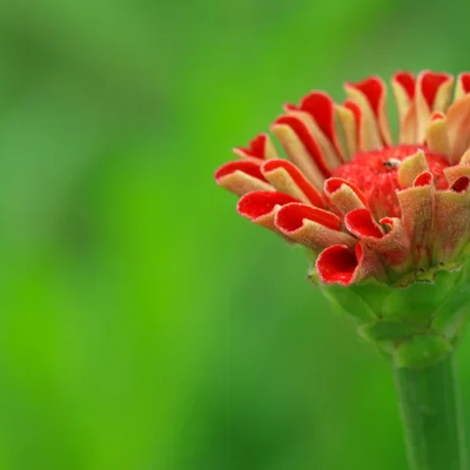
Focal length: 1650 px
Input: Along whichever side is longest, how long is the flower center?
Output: about 14 mm
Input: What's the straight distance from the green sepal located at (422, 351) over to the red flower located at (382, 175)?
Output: about 21 mm
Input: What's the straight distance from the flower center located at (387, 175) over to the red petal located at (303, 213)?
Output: about 14 mm
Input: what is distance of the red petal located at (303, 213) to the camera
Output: about 182 mm
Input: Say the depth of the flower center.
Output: about 191 mm
